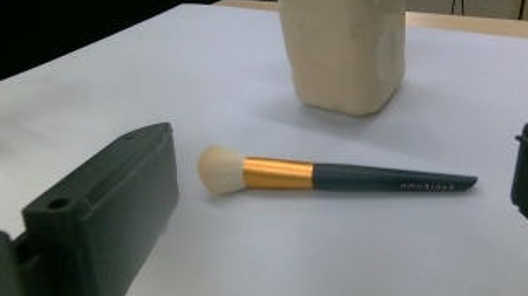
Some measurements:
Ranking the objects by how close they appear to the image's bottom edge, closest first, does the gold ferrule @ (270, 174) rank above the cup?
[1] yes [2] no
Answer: 1
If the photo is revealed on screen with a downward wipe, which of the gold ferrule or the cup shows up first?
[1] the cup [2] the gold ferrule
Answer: 1
